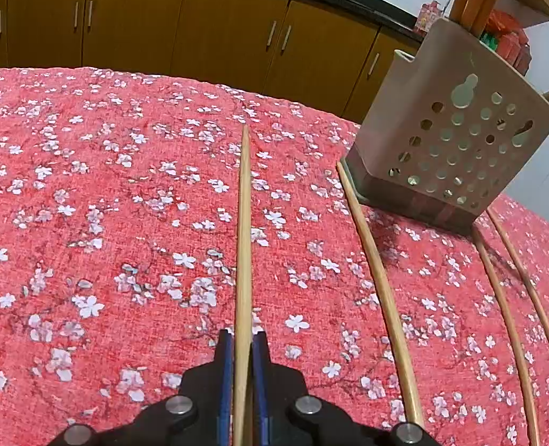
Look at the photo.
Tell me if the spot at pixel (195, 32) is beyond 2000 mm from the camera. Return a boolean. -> false
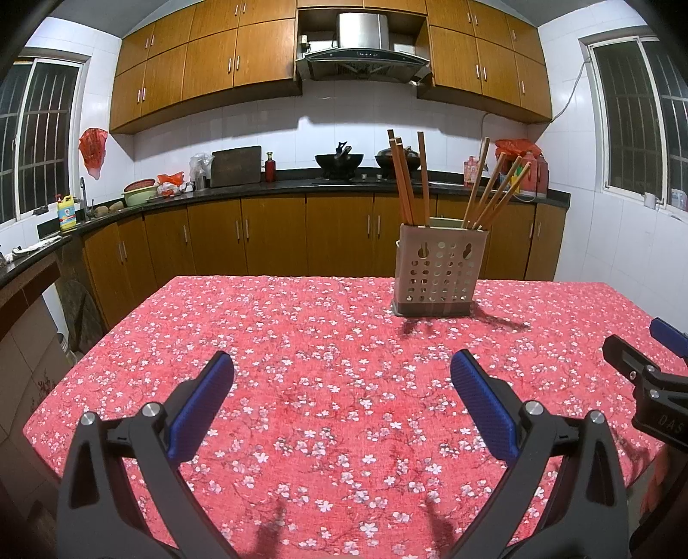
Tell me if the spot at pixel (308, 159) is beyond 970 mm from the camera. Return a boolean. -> true
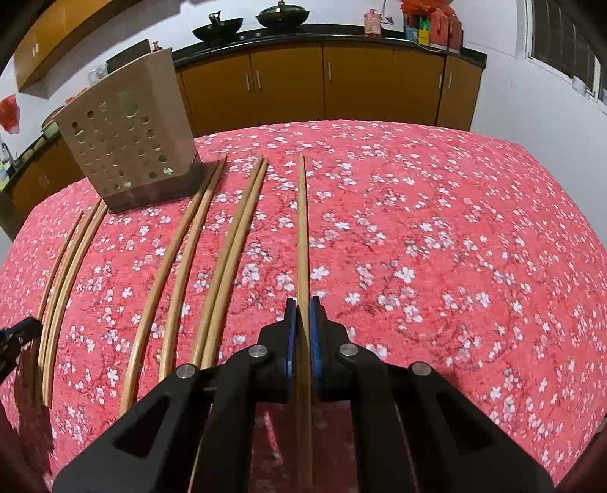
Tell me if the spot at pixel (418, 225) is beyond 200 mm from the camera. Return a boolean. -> false
